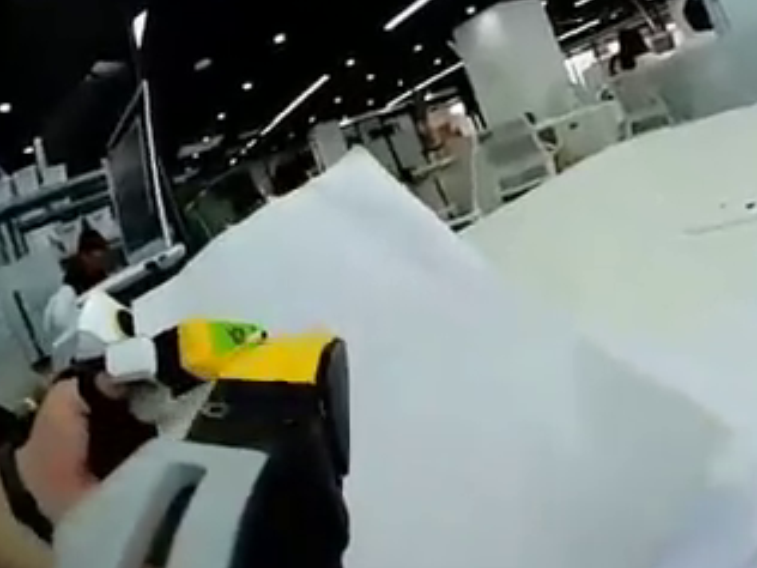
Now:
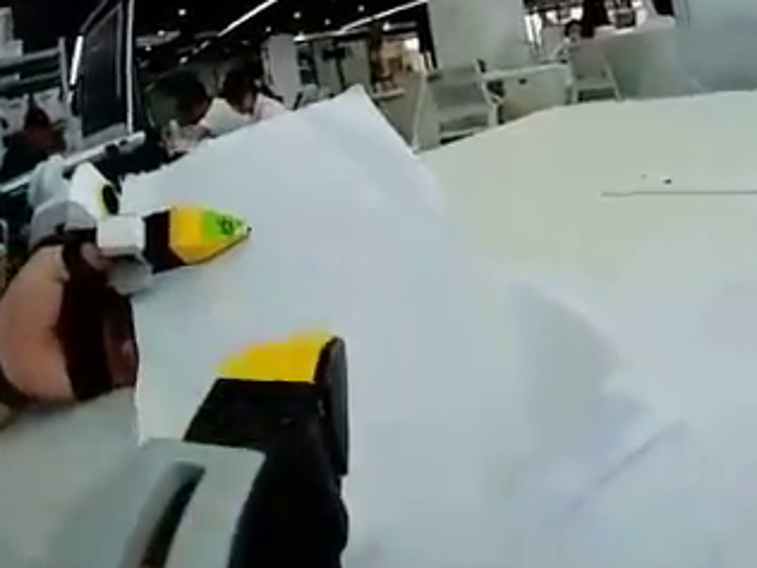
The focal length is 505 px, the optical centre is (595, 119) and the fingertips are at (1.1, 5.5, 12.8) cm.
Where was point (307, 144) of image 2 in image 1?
[321, 226]
